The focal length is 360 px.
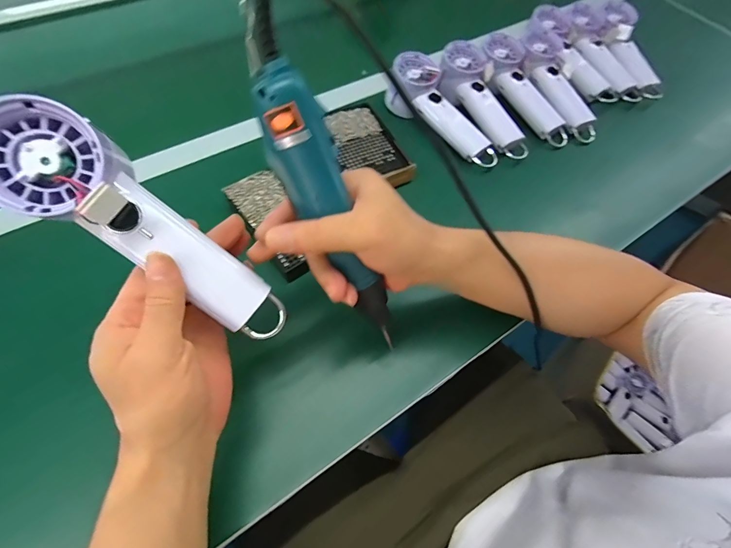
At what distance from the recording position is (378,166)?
1.538 ft

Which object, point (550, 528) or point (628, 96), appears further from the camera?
point (628, 96)

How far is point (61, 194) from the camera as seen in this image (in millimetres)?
203

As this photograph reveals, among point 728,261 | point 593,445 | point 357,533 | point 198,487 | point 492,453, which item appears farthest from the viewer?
point 728,261

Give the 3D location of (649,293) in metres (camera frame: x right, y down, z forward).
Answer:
(0.261, 0.018, 0.329)

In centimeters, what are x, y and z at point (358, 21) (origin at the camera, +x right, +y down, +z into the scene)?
(-2.5, -97.5, 138.2)

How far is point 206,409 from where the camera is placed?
229mm

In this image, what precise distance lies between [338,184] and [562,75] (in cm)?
50.7

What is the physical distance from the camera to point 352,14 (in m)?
1.337

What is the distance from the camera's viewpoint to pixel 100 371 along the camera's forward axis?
0.677 ft

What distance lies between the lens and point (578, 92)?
0.554 metres

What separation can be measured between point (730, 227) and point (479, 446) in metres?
0.947

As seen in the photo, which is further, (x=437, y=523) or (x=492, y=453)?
(x=492, y=453)

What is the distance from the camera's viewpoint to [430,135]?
527 millimetres

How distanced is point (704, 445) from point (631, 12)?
2.339 ft

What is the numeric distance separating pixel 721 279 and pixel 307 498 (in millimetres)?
1279

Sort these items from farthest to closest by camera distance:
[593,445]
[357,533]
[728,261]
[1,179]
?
[728,261]
[593,445]
[357,533]
[1,179]

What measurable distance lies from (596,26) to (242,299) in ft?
2.405

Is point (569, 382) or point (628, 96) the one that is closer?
point (628, 96)

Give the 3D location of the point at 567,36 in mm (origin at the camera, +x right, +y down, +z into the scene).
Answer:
(338, -397, 597)

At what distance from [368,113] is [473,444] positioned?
48.6 centimetres

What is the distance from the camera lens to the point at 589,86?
22.60 inches

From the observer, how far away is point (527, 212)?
651mm
